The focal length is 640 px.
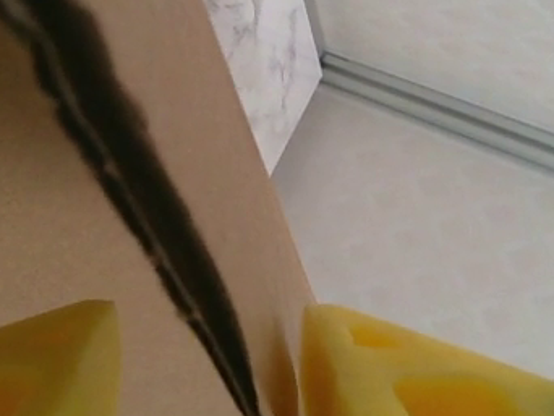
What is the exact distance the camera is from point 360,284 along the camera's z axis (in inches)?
27.61

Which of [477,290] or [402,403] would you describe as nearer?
[402,403]

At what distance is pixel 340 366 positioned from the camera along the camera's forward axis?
77mm

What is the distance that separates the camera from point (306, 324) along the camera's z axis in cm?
9.2

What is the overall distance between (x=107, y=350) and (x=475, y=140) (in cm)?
66.3

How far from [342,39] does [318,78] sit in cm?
5.0

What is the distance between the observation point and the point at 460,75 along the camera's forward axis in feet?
2.112

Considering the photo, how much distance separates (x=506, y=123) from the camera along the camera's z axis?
688 mm

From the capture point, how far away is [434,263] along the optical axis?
0.694 metres

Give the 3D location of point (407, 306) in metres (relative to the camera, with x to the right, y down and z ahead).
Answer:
(0.133, 0.100, 0.688)

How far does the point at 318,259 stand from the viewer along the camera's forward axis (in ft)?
2.339

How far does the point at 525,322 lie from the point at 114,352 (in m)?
0.635

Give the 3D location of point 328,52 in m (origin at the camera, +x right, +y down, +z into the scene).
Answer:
(0.059, -0.182, 0.738)

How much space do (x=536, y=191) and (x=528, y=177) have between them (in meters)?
0.017

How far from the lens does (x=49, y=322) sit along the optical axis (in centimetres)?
8.1

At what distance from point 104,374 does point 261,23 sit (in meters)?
0.430

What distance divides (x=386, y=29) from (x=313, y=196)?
20.5cm

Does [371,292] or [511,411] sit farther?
[371,292]

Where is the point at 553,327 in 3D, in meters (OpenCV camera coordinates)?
(0.266, 0.114, 0.662)

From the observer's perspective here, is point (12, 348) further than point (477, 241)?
No

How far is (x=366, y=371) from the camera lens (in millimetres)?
74
